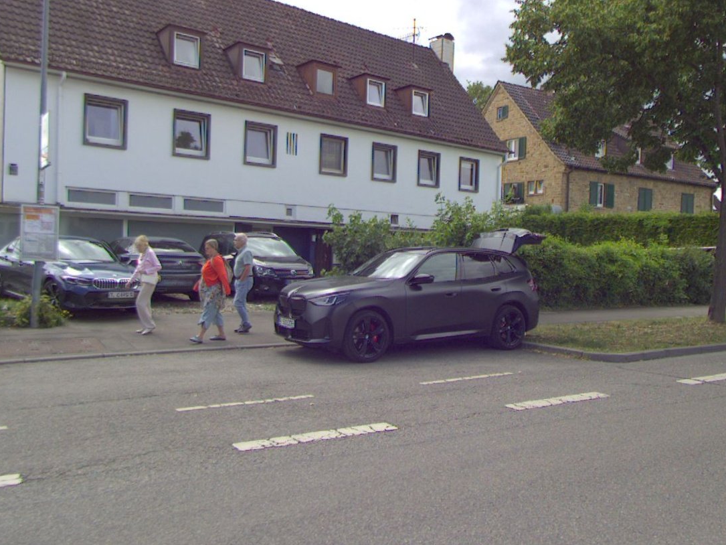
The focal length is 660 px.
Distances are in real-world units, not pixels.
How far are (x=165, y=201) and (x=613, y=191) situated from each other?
1147 inches

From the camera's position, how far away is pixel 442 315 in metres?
10.3

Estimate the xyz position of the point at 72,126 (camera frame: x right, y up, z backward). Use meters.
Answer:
(-8.43, 4.06, -19.21)

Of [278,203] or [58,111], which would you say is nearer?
[58,111]

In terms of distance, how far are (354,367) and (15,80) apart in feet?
48.7

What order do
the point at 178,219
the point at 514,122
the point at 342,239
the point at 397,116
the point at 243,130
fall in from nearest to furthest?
the point at 342,239
the point at 178,219
the point at 243,130
the point at 397,116
the point at 514,122

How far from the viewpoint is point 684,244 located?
68.8 ft

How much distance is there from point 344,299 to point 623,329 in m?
6.14

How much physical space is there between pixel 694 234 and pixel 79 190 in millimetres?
21977

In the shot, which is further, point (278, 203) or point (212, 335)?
point (278, 203)

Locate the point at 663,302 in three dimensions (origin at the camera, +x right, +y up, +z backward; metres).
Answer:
(8.73, -0.83, -18.97)

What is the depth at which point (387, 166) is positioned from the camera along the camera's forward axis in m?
26.8

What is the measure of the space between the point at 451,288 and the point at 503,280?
3.71ft

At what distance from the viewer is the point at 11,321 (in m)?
10.8

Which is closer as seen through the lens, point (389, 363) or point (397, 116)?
point (389, 363)

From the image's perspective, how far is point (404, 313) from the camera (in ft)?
32.3

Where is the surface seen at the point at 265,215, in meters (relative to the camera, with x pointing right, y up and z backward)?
(-3.29, 1.88, -22.41)

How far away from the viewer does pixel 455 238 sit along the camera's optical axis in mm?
16169

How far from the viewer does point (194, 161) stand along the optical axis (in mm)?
21549

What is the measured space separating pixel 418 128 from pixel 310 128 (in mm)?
4962

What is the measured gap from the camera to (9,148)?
18231 millimetres

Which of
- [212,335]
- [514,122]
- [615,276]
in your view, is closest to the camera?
[212,335]

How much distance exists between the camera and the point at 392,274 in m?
9.97
